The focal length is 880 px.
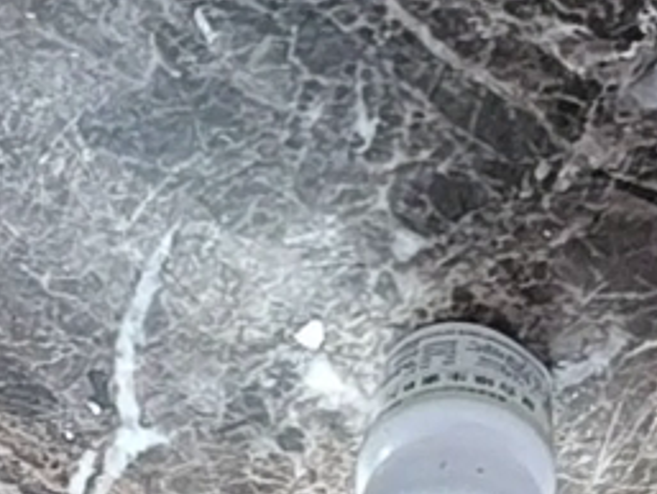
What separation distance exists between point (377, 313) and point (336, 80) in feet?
0.134

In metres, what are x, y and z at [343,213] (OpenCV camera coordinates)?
(0.003, -0.006, 0.148)

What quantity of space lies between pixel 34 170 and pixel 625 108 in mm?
106

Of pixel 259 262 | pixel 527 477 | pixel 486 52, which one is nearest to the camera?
pixel 527 477

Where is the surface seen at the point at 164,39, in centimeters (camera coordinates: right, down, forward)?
(-2.8, -3.5, 14.6)

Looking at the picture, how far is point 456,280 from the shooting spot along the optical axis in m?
0.147

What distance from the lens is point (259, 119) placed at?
5.75 inches

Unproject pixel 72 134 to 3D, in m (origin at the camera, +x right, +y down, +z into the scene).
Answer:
(-0.047, -0.020, 0.155)

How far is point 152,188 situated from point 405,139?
46mm

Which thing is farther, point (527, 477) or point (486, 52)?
point (486, 52)

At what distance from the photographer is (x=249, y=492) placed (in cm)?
17.1

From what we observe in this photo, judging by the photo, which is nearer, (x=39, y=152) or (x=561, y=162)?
(x=561, y=162)

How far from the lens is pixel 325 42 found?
0.140 metres

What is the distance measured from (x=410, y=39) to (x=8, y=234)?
0.284ft

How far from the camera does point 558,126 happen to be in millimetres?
135

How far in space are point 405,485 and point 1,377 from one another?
104mm

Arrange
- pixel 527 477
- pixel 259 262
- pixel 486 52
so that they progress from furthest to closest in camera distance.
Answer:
pixel 259 262 → pixel 486 52 → pixel 527 477

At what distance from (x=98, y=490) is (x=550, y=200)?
0.112m

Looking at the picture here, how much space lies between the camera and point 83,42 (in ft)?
0.489

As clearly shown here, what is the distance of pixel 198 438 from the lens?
16.9 centimetres

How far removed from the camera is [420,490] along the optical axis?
10.5cm

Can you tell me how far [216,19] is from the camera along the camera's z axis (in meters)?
0.142
